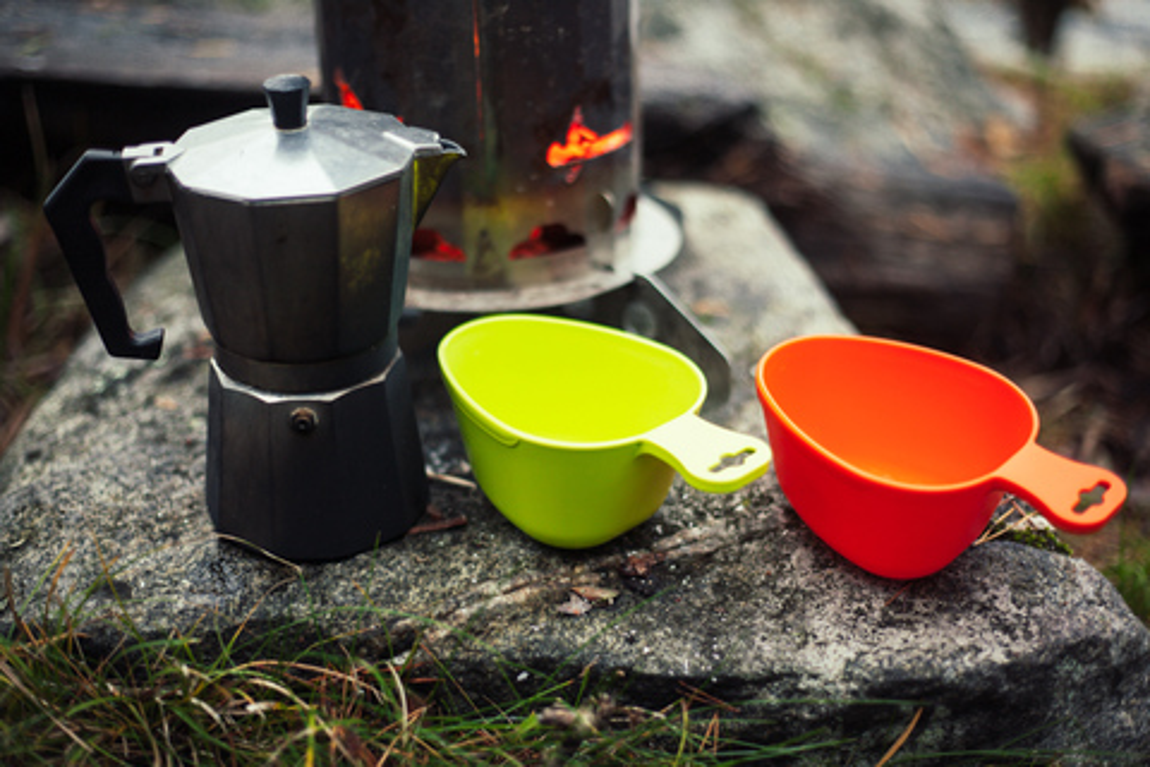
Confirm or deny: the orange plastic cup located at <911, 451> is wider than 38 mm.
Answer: Yes
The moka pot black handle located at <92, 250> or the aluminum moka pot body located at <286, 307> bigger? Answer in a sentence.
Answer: Going by longest dimension, the larger of the moka pot black handle located at <92, 250> and the aluminum moka pot body located at <286, 307> is the aluminum moka pot body.
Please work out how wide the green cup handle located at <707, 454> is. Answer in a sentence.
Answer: The green cup handle located at <707, 454> is roughly 22 mm across.
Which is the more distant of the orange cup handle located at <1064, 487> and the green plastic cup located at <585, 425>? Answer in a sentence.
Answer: Of the pair the orange cup handle located at <1064, 487> and the green plastic cup located at <585, 425>, the one farther out is the green plastic cup.
